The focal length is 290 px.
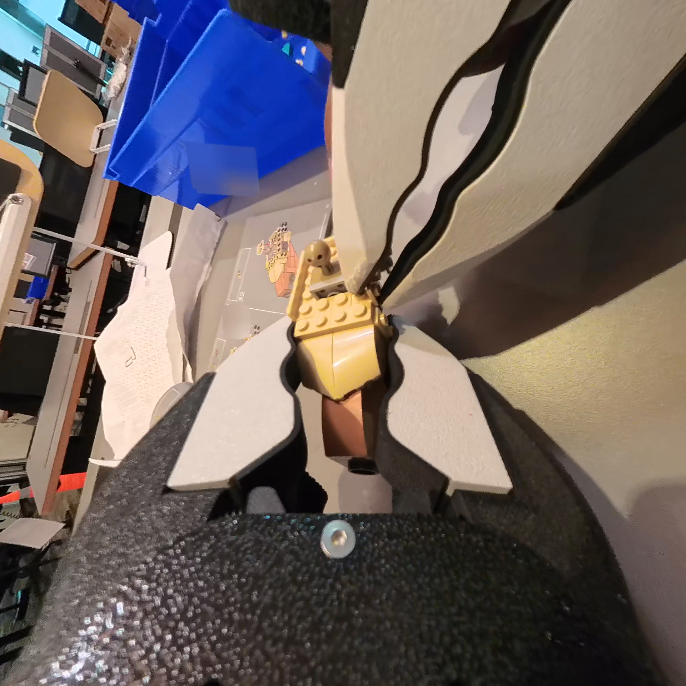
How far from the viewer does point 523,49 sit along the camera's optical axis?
0.064 meters

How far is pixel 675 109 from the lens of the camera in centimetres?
6.3

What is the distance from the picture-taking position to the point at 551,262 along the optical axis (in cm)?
12.6

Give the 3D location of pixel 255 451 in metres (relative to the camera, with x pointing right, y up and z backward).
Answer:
(-0.020, -0.025, -0.068)

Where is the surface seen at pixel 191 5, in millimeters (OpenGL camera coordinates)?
(-170, 378, -322)

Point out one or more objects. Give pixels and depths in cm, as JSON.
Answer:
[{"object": "grey table", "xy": [556, 427], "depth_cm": 11.5}, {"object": "blue bins", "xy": [222, 111], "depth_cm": 21.8}, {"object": "tan lego model", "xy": [336, 349], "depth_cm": 10.4}]

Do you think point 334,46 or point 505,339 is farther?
point 505,339

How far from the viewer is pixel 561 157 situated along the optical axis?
2.73 inches

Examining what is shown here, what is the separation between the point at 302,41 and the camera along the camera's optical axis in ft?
0.973

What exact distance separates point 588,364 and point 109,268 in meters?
1.803

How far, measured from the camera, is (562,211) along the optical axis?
0.419ft

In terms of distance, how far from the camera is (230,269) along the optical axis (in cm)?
31.3

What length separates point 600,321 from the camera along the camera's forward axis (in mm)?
112

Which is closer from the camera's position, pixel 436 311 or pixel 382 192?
pixel 382 192

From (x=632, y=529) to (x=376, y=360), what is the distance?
0.339 ft

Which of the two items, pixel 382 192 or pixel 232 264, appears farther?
pixel 232 264

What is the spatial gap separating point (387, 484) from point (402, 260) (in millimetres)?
119

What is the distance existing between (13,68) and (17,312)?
4.082m
